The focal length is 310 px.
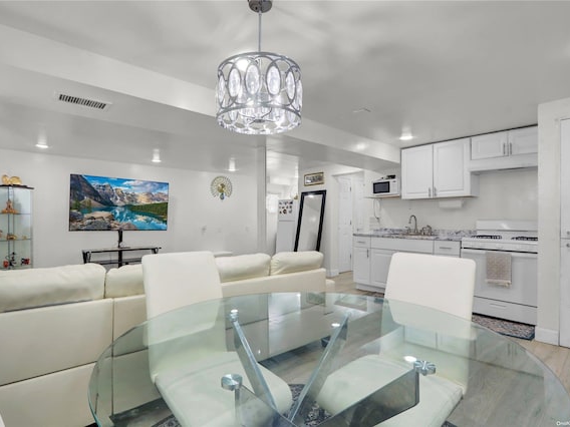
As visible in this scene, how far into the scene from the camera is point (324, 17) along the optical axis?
5.93 ft

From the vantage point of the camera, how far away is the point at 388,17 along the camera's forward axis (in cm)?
183

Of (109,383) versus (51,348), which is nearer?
(109,383)

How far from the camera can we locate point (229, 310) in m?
1.89

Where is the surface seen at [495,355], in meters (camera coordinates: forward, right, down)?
(1.39, 0.92, 0.62)

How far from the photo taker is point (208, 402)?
1.13 meters

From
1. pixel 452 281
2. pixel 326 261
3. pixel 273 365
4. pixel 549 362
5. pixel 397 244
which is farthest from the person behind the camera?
pixel 326 261

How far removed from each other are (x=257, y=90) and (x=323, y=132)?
2.44 m

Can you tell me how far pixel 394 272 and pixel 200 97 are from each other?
213 centimetres

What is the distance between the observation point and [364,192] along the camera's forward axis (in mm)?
5898

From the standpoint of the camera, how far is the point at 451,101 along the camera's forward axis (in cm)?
312

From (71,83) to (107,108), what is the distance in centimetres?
43

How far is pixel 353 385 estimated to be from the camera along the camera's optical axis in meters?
1.36

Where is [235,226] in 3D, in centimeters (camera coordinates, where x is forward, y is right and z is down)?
(799, -131, 33)

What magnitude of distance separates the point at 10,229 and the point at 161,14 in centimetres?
480

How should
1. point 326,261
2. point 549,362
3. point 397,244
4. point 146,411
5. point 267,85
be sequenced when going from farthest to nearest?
point 326,261 → point 397,244 → point 549,362 → point 267,85 → point 146,411

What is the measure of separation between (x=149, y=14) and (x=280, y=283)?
2.04 meters

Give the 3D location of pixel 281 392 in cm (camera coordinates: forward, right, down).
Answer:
(128, -2, 74)

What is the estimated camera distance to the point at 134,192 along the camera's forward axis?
623 centimetres

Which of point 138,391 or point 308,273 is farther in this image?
point 308,273

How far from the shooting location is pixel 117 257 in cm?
591

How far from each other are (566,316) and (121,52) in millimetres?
4408

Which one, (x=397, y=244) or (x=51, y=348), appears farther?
(x=397, y=244)
